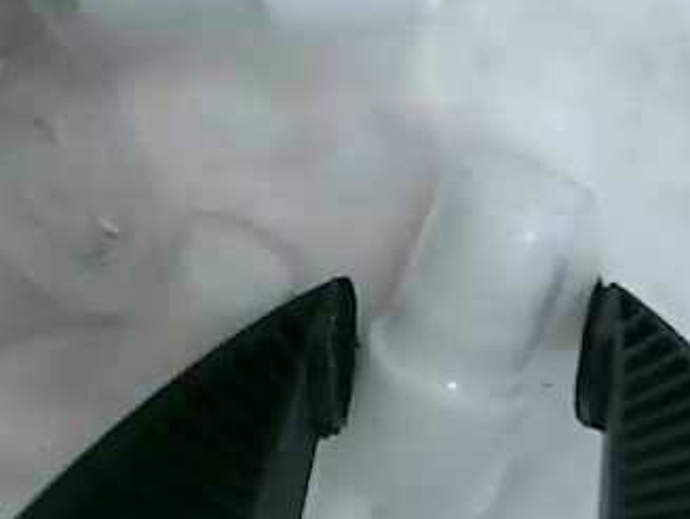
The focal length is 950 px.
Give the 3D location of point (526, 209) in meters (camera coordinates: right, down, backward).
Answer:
(0.025, -0.007, -0.127)

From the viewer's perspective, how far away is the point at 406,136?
12.9 centimetres

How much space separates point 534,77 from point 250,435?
57 millimetres

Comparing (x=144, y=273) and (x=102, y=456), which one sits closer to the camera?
(x=102, y=456)

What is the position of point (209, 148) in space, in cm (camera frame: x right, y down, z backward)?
(-1.9, -1.5, -13.4)

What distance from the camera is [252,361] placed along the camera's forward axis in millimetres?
121

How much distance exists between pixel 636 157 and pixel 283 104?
0.156ft

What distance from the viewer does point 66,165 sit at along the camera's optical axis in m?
0.14

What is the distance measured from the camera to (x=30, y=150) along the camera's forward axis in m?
0.14

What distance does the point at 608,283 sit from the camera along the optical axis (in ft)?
0.42

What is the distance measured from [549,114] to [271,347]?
4.7 centimetres

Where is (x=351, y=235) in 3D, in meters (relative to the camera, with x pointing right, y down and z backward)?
(0.001, -0.003, -0.137)

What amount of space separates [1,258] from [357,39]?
6.2cm

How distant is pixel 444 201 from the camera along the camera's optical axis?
0.13 metres

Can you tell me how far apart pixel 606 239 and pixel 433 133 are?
0.03 metres

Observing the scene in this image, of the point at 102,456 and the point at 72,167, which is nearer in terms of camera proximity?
the point at 102,456

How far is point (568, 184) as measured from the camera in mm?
126

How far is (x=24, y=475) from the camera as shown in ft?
0.53

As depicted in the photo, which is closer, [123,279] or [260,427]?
[260,427]

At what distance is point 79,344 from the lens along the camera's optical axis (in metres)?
0.15

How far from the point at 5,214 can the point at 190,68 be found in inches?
1.41
